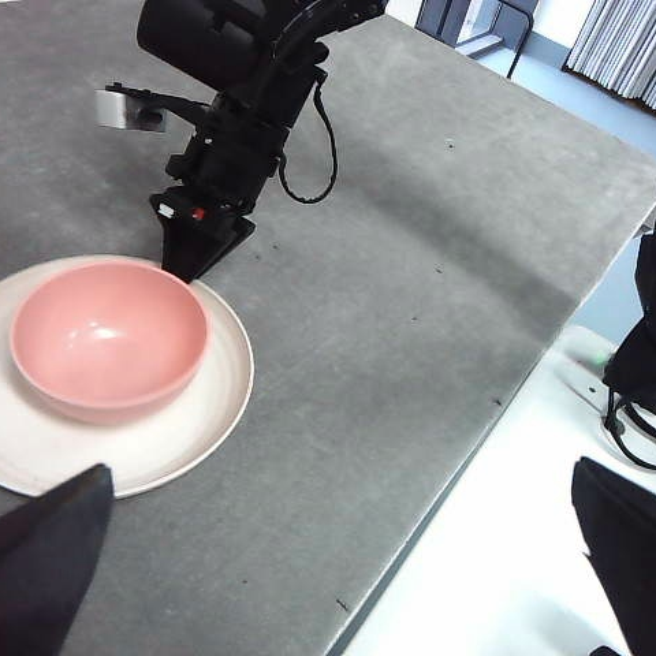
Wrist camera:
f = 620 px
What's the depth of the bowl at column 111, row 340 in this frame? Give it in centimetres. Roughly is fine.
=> 47
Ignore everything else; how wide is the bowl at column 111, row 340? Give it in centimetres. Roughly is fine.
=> 13
